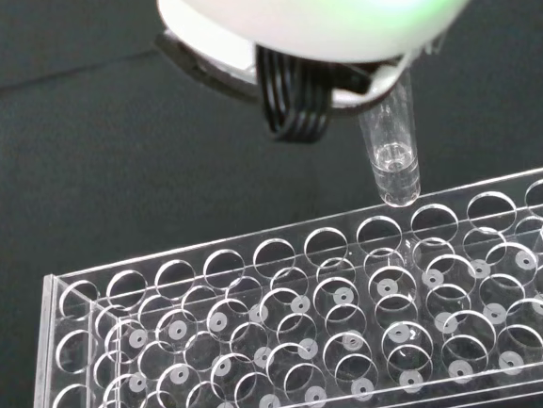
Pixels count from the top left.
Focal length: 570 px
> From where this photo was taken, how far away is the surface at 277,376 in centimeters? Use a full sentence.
The camera is separated from the surface at 277,376 by 29.7 cm.
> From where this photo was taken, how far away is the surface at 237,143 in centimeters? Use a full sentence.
The camera is separated from the surface at 237,143 by 37.9 cm.
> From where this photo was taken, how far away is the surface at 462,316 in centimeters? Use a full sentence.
The camera is separated from the surface at 462,316 by 29.1 cm.
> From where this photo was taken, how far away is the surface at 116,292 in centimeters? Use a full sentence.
The camera is separated from the surface at 116,292 by 32.1 cm.
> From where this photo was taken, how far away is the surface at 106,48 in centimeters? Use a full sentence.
The camera is separated from the surface at 106,48 by 45.4 cm.
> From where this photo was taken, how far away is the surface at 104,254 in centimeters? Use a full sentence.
The camera is separated from the surface at 104,254 by 36.4 cm.
